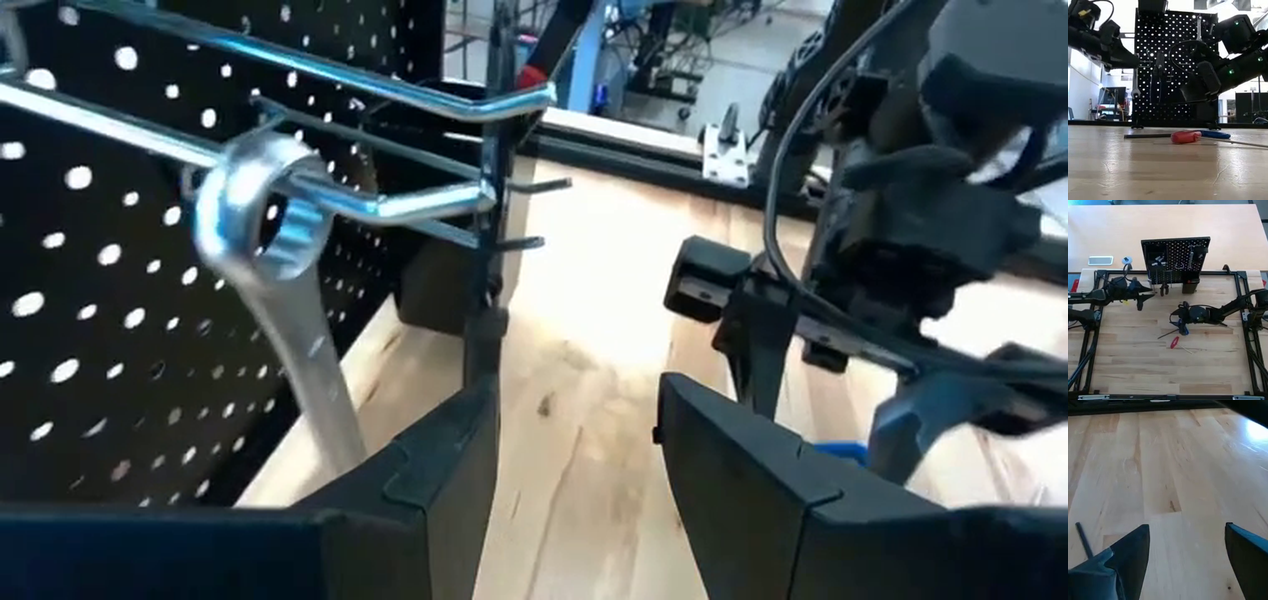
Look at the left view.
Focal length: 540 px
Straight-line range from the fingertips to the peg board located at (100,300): 16.5cm.
